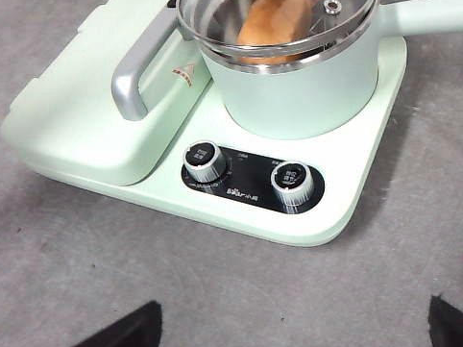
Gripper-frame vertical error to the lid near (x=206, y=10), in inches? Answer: Go 3.8 inches up.
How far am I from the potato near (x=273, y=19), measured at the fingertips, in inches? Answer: Around 11.6 inches, I'd say.
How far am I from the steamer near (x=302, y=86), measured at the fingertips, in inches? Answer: Around 9.9 inches, I'd say.
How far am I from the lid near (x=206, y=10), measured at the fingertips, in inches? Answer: Around 12.8 inches, I'd say.
